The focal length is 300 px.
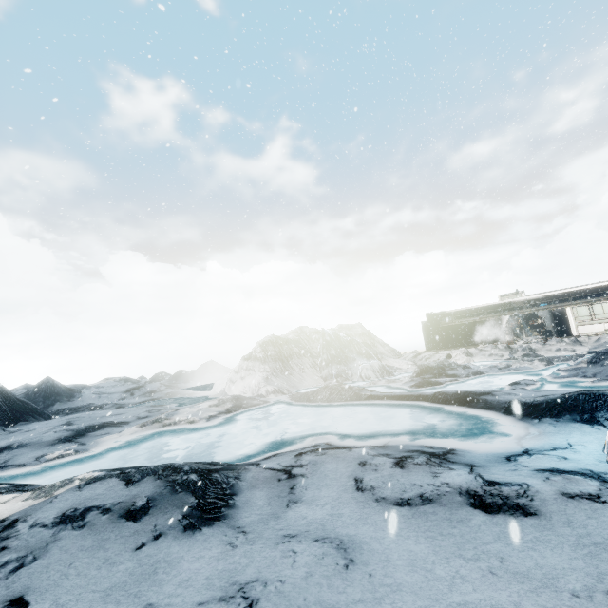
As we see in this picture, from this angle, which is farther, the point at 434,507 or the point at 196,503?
the point at 196,503

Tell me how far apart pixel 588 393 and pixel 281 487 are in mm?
9767

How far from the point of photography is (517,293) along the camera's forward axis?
35938mm

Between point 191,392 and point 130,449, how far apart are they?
66.5 ft

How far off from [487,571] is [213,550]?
12.9 feet

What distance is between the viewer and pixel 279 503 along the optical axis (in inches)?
252

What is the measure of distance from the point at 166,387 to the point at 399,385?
1330 inches

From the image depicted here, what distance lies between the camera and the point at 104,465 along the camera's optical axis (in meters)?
12.3

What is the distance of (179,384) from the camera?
45312 millimetres

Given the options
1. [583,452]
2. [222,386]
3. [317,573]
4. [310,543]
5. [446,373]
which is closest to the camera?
[317,573]

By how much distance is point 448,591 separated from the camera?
3609 mm

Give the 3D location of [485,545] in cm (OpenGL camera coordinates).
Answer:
(252, -335, -421)

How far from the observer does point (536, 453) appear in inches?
273

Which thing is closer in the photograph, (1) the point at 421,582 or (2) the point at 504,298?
(1) the point at 421,582

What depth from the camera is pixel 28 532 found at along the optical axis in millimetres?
5531

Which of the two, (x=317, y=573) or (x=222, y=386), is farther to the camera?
(x=222, y=386)

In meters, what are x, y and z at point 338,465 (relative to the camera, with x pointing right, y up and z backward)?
(0.87, -4.03, -7.61)

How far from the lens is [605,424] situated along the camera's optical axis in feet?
26.4

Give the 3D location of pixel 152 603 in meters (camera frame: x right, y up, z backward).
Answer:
(-1.91, -3.78, -3.83)

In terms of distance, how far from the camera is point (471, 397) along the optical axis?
1299cm

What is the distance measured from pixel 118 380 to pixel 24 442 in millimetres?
73945

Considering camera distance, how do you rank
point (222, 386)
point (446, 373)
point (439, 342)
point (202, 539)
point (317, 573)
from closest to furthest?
1. point (317, 573)
2. point (202, 539)
3. point (446, 373)
4. point (222, 386)
5. point (439, 342)

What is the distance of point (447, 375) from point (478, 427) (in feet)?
36.8
